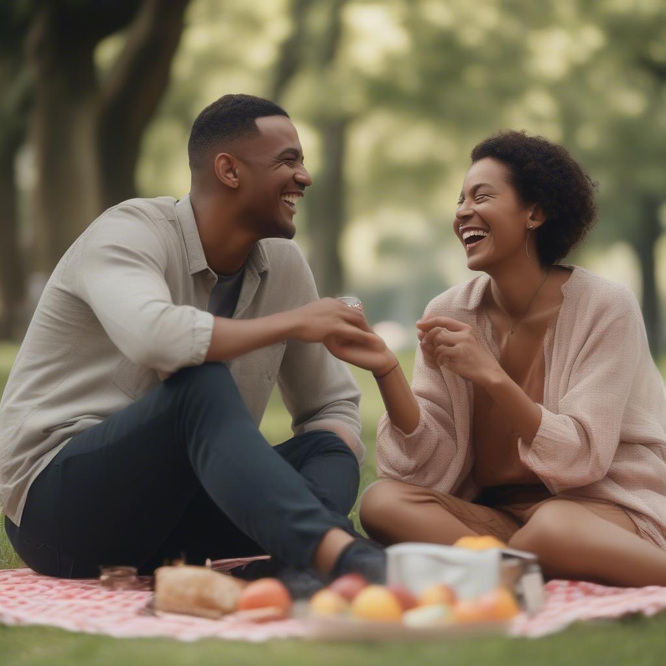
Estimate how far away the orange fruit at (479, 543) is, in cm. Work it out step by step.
Edge pixels: (453, 544), (504, 544)
True size ≈ 15.8 cm
Apparent size = 504 - 453 = 51 px
Focal length ≈ 1100 px
Distance from the camera = focal length · true size / apparent size = 1100 · 15.8 / 51 = 340.8 cm
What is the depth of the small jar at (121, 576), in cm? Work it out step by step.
Edge pixels: (99, 578), (138, 578)
True size ≈ 13.4 cm
Apparent size = 138 - 99 = 39 px
Distance from the camera = focal length · true size / apparent size = 1100 · 13.4 / 39 = 377.9 cm
